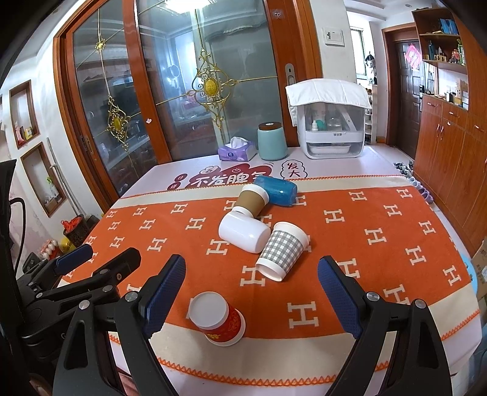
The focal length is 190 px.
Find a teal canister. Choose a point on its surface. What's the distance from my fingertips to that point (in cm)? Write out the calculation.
Where the fingertips would meet: pixel (253, 260), depth ≈ 12.9 cm
Teal canister: pixel (271, 142), depth ≈ 67.7 cm
Ahead = object depth − fingertip depth = 67.7 − 12.9 = 54.8 cm
Right of the fingertips ≈ 7.6 cm
Down from the fingertips ≈ -29.2 cm
Total distance = √(ahead² + right² + down²) = √(54.8² + 7.6² + (-29.2)²) = 62.6 cm
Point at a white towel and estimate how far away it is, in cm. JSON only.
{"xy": [327, 91], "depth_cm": 51.3}
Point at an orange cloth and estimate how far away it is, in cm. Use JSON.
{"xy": [365, 244], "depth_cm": 34.1}
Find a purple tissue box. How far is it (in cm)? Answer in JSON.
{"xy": [236, 152], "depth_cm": 74.6}
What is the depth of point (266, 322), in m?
0.262
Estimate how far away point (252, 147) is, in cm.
77.1
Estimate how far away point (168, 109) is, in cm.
78.7
